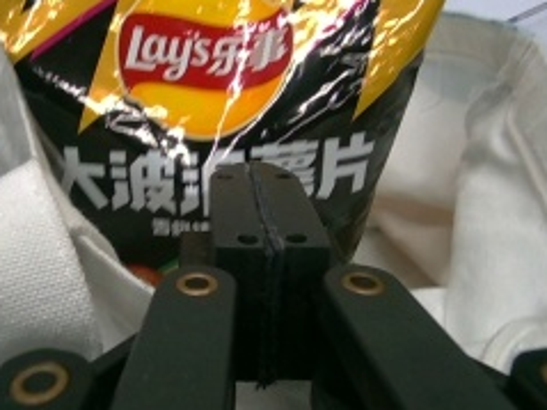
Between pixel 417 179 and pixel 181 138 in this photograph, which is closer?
pixel 181 138

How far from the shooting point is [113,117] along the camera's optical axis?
0.506 feet

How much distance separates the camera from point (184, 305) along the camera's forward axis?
0.065 meters

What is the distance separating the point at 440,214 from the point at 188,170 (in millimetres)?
181

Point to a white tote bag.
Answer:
[490, 166]

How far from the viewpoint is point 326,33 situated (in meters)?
0.161

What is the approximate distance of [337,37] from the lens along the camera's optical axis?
0.161 meters

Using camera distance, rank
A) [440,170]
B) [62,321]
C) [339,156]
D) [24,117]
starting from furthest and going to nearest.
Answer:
[440,170] → [339,156] → [24,117] → [62,321]

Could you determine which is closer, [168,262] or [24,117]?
[24,117]

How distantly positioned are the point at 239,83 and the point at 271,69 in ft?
0.037

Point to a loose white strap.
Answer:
(8, 280)

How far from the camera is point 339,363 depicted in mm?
74

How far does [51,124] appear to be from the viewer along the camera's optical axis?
0.507ft

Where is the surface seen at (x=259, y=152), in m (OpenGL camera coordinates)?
(-0.005, 0.017, -0.161)

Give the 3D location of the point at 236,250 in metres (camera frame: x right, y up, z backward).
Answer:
(-0.006, -0.007, -0.079)

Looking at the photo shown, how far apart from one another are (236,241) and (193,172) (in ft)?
0.274

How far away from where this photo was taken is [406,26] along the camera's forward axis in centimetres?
16.3

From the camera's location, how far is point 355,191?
182mm

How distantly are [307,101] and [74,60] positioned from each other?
7.7 cm
